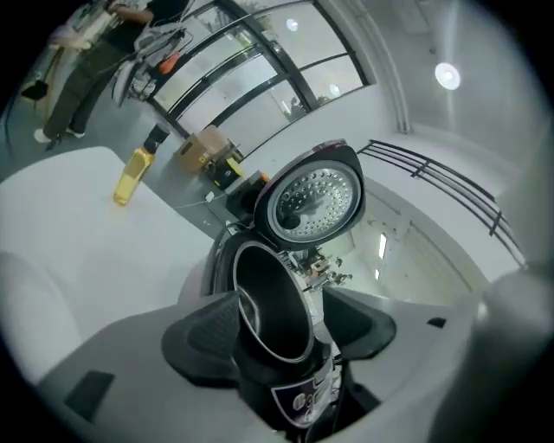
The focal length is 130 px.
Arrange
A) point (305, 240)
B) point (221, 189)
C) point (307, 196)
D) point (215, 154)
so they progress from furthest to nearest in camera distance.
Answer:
point (221, 189)
point (215, 154)
point (305, 240)
point (307, 196)

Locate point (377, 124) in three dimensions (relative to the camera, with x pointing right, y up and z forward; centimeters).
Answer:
(251.2, 258.3, 238.8)

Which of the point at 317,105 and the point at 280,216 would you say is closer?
the point at 280,216

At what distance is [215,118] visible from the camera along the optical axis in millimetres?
2063

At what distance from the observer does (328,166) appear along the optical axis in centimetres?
23.4

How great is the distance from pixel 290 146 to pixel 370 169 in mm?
1683

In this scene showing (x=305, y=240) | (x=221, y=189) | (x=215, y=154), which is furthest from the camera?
(x=221, y=189)

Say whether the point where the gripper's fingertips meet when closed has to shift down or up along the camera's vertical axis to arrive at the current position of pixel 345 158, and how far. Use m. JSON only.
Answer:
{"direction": "up", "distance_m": 0.179}

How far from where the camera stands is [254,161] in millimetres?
2617

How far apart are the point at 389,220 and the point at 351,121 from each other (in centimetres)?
241.1

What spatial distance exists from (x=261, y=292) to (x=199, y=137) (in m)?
2.347

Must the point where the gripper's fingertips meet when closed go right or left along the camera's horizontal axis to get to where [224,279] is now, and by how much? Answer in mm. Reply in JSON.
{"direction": "left", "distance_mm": 81}

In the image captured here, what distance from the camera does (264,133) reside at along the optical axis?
2.464 metres

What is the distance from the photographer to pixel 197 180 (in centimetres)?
186.5

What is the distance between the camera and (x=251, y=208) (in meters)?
2.334

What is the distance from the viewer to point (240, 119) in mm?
2195

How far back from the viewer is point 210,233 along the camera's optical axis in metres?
1.513

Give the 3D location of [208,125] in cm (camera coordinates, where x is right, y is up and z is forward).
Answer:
(-146.2, 202.3, 210.5)

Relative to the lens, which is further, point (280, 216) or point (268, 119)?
point (268, 119)

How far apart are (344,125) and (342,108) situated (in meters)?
0.400

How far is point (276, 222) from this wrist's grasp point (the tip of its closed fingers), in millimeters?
211

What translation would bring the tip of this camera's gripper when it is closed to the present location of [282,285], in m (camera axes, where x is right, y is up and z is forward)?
(-0.001, -0.105, 0.214)

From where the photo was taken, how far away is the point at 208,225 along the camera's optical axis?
60.82 inches

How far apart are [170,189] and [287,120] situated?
2592mm

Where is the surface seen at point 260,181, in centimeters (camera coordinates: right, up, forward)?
(-30.9, 71.6, 208.4)

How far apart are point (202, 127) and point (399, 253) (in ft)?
17.230

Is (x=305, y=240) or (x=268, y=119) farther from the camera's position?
(x=268, y=119)
